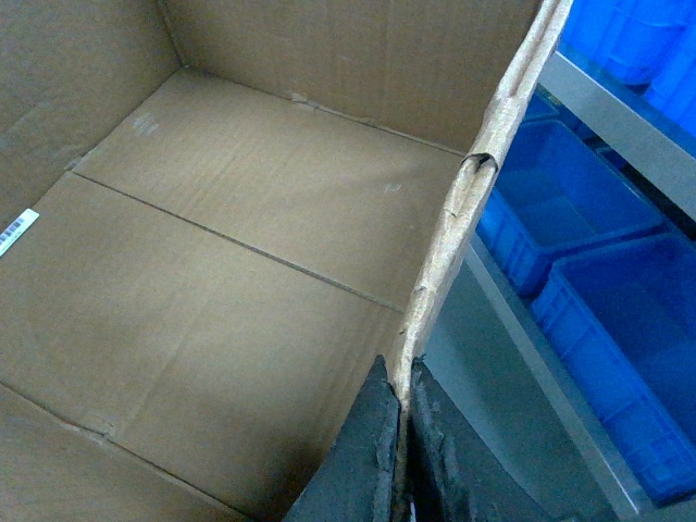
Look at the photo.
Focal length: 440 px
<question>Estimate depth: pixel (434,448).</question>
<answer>2.8 in.</answer>
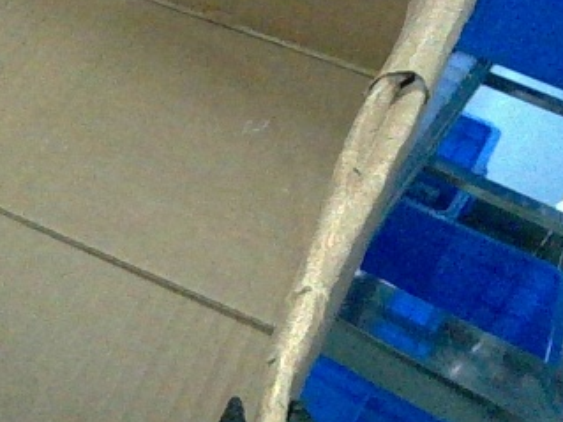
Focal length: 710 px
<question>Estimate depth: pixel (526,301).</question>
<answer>35.1 in.</answer>
